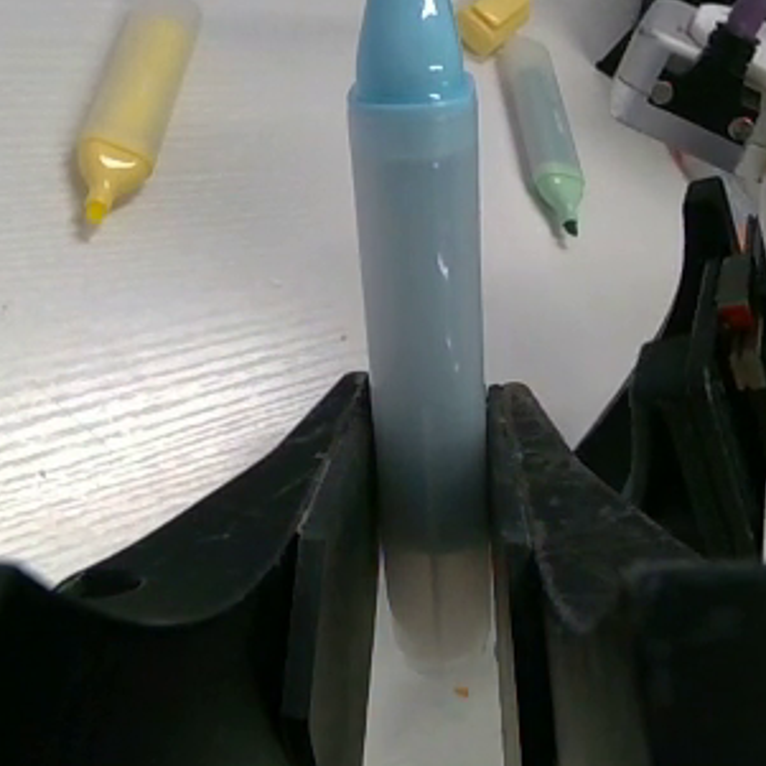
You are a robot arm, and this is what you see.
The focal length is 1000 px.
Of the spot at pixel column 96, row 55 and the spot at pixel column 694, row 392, the spot at pixel column 694, row 392 is higher.
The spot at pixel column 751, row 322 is 137 mm above the table.
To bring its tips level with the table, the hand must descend 145 mm.
